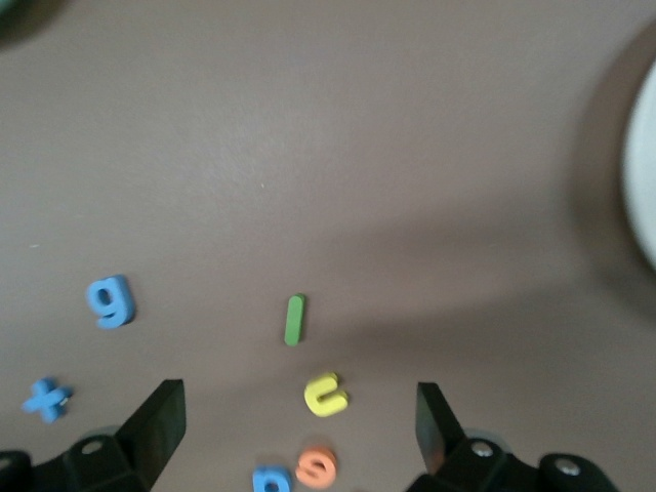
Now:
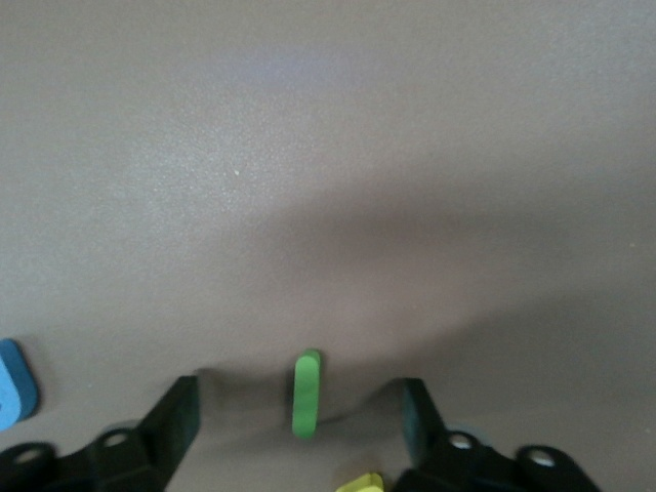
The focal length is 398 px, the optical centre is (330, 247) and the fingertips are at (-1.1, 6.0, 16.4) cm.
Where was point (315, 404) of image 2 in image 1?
[299, 325]
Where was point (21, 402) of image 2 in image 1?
[125, 312]
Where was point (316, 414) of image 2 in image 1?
[299, 331]
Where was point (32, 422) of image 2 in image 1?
[130, 326]
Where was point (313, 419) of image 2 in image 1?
[297, 334]
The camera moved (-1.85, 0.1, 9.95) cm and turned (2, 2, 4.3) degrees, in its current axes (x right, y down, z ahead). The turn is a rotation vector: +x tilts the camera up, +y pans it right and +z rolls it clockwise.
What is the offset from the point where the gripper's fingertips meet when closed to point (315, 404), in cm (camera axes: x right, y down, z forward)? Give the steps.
In image 1: (299, 325)
Lens distortion: small
With the camera's turn undone = (299, 325) rotated by (-2, -2, -4.3) degrees = (291, 342)
Shift in y = 342 - 404 = -62 px
Pixels from centre = 342 - 247 = 95 px
Depth = (focal length * move down - pixels from centre * move ahead) / shift = (398 * 0.1 - 95 * 9.95) / (-62) = (39.8 - 945.25) / (-62) = -905.45 / (-62) = 14.6 cm
Right of the camera = (x - centre x) * depth / focal length = (315 - 330) * 14.6 / 398 = -0.6 cm
Down from the camera = (y - centre y) * depth / focal length = (404 - 247) * 14.6 / 398 = 5.8 cm
Offset = (right, down, depth) - fingertips = (-0.6, 5.8, 14.6) - (-1.1, 6.0, 16.4) = (0.5, -0.2, -1.8) cm
Between the fingers? yes
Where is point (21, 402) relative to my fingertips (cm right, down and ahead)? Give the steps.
In image 1: (125, 312)
Lens distortion: small
With the camera's turn undone = (125, 312) rotated by (-2, -2, -4.3) degrees = (112, 344)
Shift in x = 112 - 21 = 91 px
Pixels from centre = 112 - 330 = -218 px
Depth = (focal length * move right - pixels from centre * move ahead) / shift = (398 * (-1.85) - (-218) * 9.95) / 91 = (-736.3 - (-2169.1)) / 91 = 1432.8 / 91 = 15.7 cm
Right of the camera: about -12.4 cm
Down from the camera: about 6.2 cm
Offset = (right, down, depth) - fingertips = (-12.4, 6.2, 15.7) - (-1.1, 6.0, 16.4) = (-11.3, 0.2, -0.7) cm
Between the fingers? no
